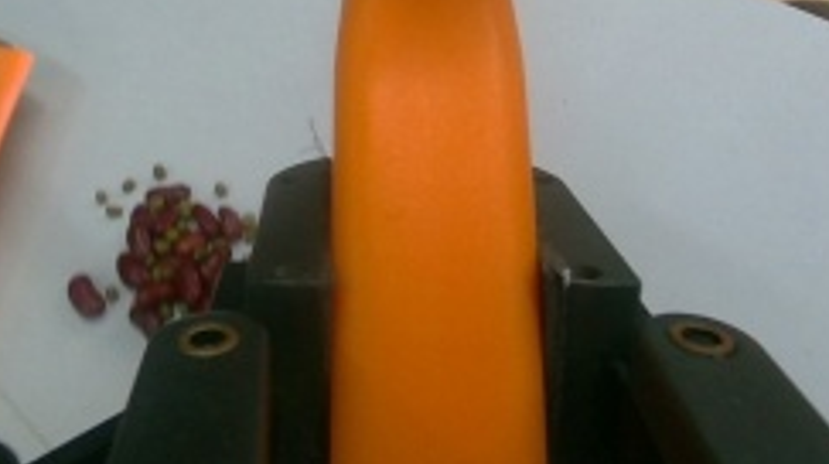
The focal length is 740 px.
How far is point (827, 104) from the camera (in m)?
0.264
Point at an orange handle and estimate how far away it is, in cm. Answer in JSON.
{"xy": [438, 424], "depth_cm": 7.4}
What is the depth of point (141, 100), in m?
0.288
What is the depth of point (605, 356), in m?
0.077
